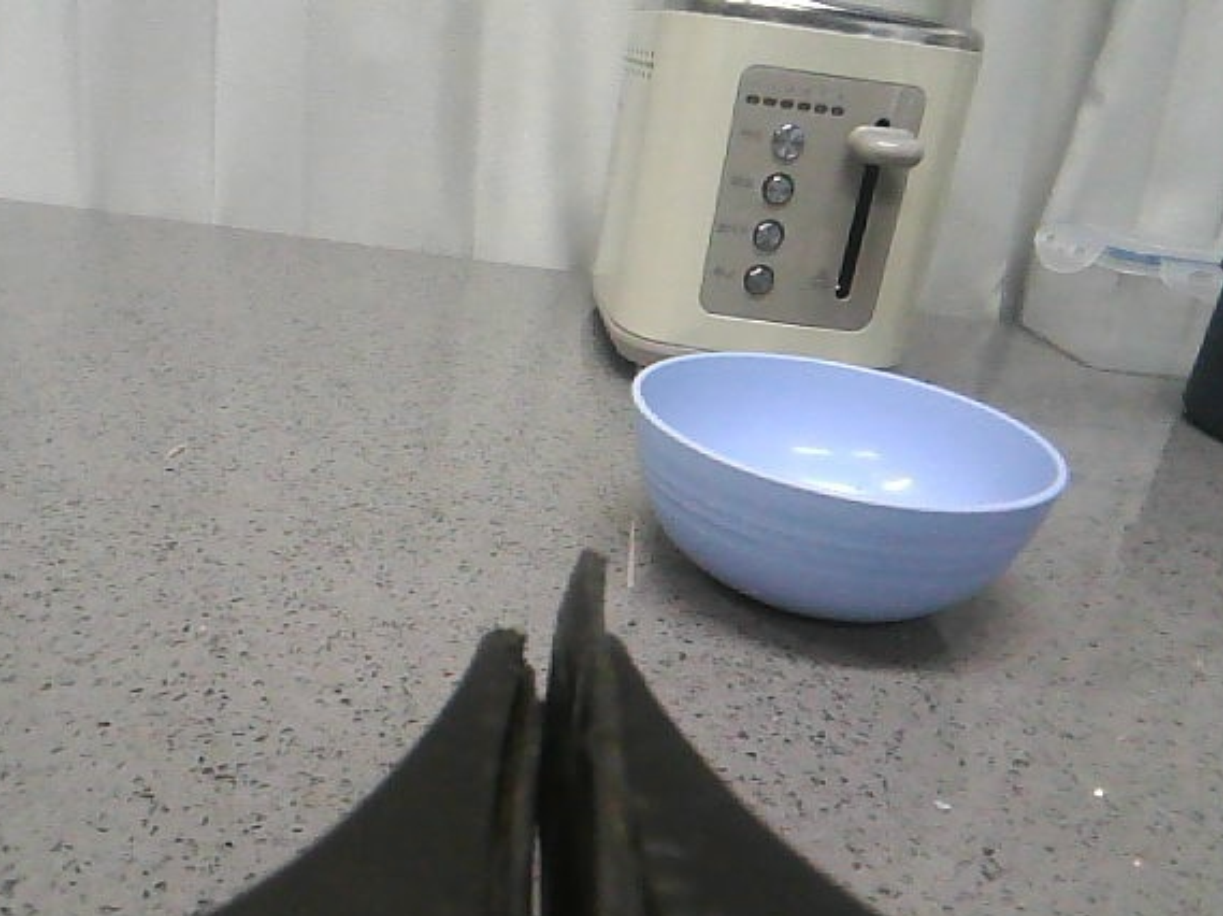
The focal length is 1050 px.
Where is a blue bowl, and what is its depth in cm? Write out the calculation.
Position in the image: (809, 521)
Endpoints: (641, 452), (1031, 530)
Apparent size = √((1031 − 641)² + (530 − 452)²) = 398 px
True size ≈ 11.0 cm
Distance from the camera = focal length × true size ÷ apparent size = 1050 × 11.0 ÷ 398 = 29.0 cm
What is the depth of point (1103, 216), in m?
0.76
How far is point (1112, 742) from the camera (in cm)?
28.5
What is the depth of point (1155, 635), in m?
0.35
